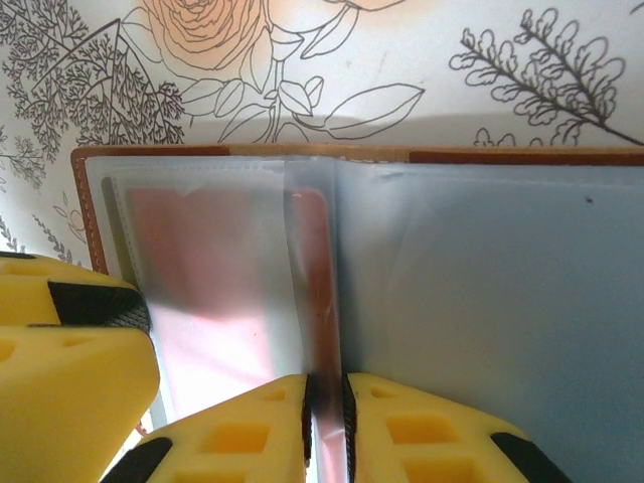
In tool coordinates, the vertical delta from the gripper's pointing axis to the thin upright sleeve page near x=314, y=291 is 26mm up.
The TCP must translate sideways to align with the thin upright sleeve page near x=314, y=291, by 3mm to the left.
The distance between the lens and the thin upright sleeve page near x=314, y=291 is 86mm.
